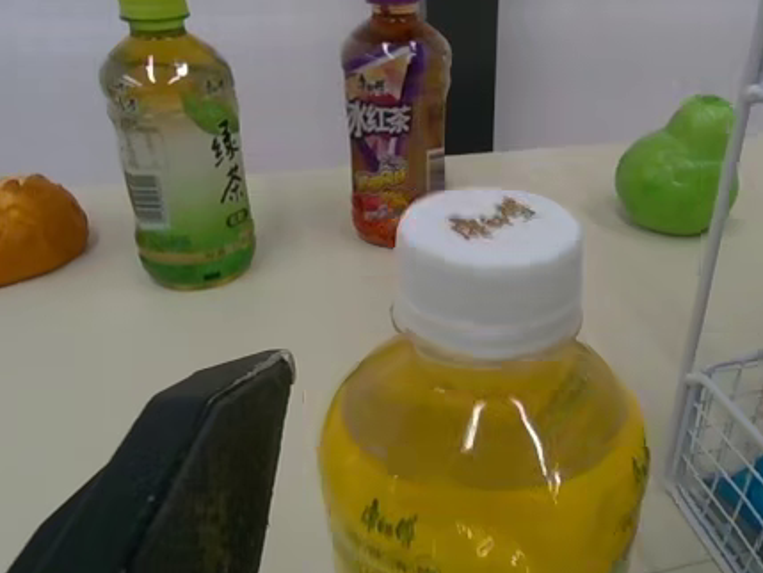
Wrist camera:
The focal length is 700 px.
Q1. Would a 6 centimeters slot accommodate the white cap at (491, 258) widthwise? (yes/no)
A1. Yes.

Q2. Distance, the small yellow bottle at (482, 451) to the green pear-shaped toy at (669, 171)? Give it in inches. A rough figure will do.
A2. roughly 14 inches

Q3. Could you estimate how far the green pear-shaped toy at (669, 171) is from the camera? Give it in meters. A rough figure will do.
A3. 0.43 meters from the camera.

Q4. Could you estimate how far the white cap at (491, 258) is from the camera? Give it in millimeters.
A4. Estimated at 99 millimeters.

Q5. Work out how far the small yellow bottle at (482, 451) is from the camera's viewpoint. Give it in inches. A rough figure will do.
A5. Close to 4 inches.

